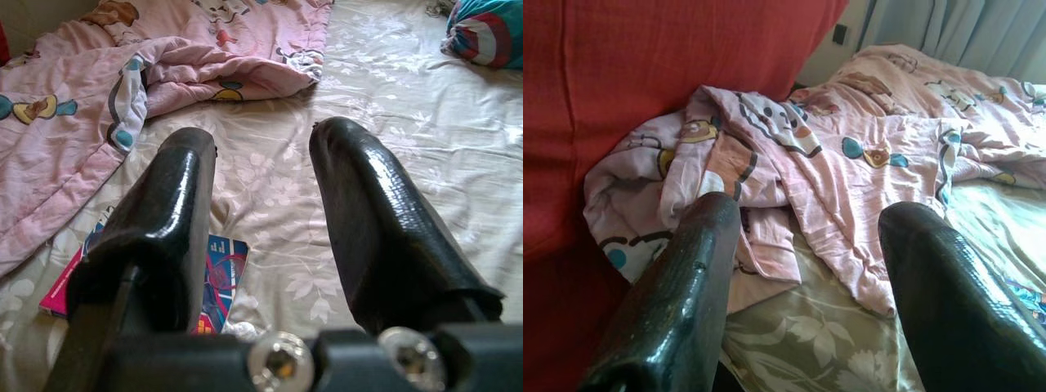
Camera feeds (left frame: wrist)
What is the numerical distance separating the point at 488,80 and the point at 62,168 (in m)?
0.96

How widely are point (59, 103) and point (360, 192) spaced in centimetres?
62.9

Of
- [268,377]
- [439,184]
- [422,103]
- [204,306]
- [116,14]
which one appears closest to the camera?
[268,377]

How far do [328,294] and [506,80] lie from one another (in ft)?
2.54

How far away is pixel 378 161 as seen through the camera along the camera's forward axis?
0.07 metres

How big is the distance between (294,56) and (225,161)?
38.7 centimetres

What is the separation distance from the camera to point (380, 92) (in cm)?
75.6

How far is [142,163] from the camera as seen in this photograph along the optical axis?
0.54 metres

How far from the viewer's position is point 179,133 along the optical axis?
3.47 inches

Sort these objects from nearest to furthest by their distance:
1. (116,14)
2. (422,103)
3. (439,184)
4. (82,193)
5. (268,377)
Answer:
(268,377), (82,193), (439,184), (422,103), (116,14)

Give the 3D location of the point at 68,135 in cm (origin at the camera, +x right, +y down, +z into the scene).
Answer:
(-30.5, -9.0, 52.0)

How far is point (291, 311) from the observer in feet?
1.33

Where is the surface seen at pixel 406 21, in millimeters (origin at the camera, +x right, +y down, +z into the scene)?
(460, -538, 1030)

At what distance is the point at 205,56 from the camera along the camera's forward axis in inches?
26.42

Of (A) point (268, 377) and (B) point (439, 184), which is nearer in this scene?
(A) point (268, 377)

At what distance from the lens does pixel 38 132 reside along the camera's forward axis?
1.693ft

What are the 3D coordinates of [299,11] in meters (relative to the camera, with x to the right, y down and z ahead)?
(0.116, -0.538, 0.976)

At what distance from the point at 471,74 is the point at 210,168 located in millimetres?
971

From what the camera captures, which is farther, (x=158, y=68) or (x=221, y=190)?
(x=158, y=68)

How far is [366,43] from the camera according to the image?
3.001 feet

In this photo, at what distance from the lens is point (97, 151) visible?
1.714ft

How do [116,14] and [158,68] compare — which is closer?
[158,68]

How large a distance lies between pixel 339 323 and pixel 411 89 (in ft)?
2.00
